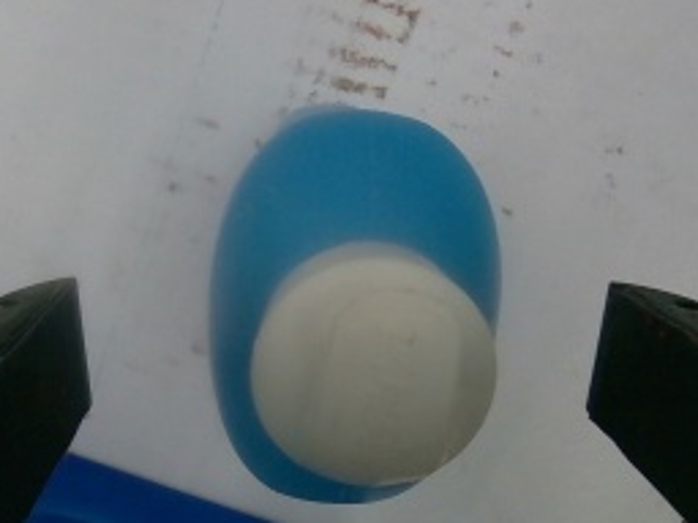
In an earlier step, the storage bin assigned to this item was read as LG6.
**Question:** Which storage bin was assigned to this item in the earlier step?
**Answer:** The item was assigned to storage bin LG6.

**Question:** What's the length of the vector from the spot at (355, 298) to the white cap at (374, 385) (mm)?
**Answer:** 11 millimeters.

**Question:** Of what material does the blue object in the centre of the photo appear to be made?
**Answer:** The blue object appears to be made of plastic.

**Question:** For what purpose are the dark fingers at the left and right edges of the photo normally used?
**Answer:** Grasping and holding objects

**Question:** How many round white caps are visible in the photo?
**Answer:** One cap

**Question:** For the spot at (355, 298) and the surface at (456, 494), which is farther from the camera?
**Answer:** The surface at (456, 494).

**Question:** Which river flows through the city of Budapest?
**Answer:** The Danube flows through the city of Budapest.

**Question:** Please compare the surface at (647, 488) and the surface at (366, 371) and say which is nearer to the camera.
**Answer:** The surface at (366, 371).

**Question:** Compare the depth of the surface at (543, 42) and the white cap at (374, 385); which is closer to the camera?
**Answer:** The white cap at (374, 385).

